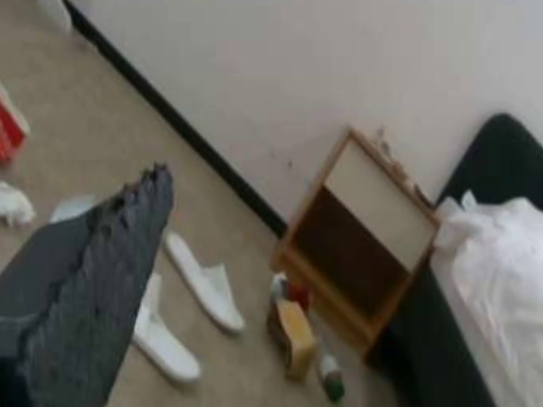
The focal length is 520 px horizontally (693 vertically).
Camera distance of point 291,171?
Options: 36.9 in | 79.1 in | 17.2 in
79.1 in
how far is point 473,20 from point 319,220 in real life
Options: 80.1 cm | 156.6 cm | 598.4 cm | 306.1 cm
80.1 cm
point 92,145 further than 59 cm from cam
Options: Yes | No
Yes
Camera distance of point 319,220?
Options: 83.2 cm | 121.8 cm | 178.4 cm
178.4 cm
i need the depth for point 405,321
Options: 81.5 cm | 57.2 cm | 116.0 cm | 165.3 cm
165.3 cm
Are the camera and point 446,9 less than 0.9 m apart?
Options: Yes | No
No
